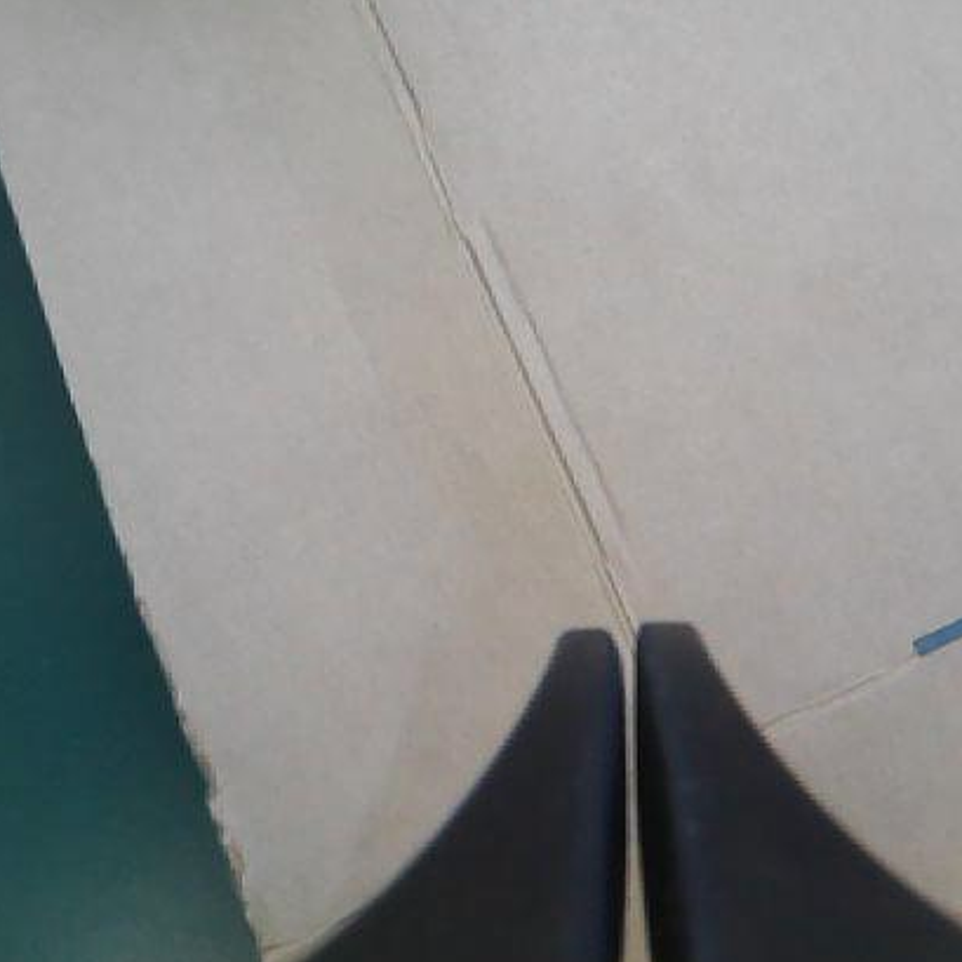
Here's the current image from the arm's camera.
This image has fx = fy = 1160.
Is the gripper going to be short of the cover at x=274, y=419 even after moving 20 centimetres in the direction it points?
a) No
b) Yes
a)
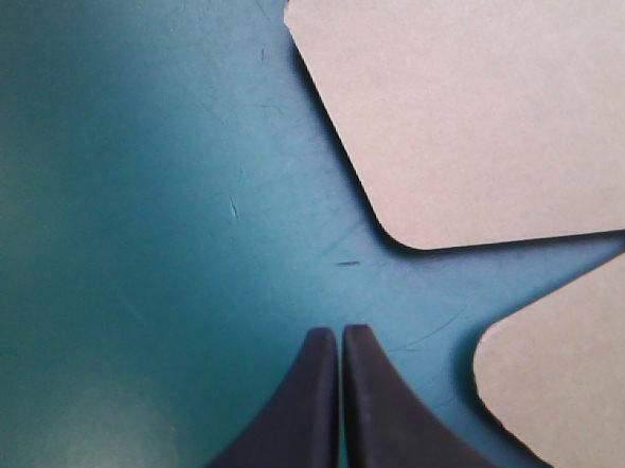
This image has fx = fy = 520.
Is the gripper going to be short of the box at x=509, y=117 even after moving 20 centimetres in the direction it points?
a) No
b) Yes
a)
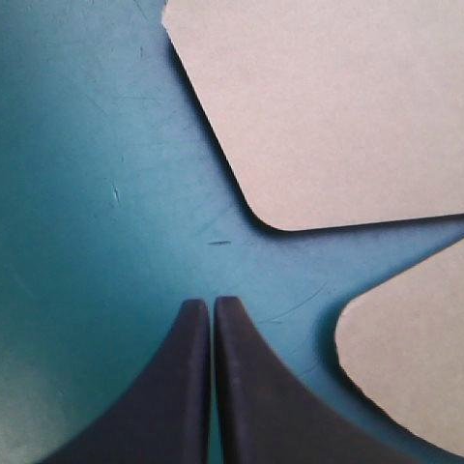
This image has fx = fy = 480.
Is the gripper going to be short of the teal-green cover at x=47, y=193 even after moving 5 centimetres in the direction it points?
a) Yes
b) No
a)
